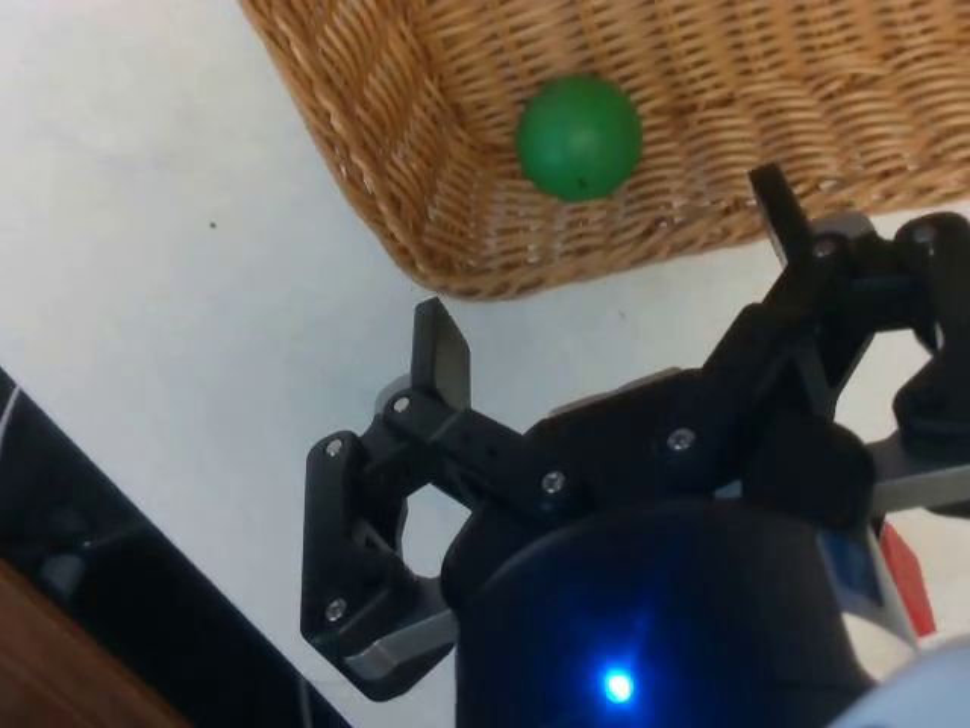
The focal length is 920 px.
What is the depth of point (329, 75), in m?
0.298
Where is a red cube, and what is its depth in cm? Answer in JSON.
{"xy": [910, 569], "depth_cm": 49.7}
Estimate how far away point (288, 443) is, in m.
0.511
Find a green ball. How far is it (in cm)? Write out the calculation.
Pixel: (578, 137)
Edge pixels: (551, 195), (608, 82)
Size in the image = √((608 - 551)² + (195 - 82)²) = 127 px
Real size ≈ 4.1 cm
Distance = focal length × real size / size in the image = 920 × 4.1 / 127 = 29.7 cm
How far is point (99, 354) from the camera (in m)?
0.479
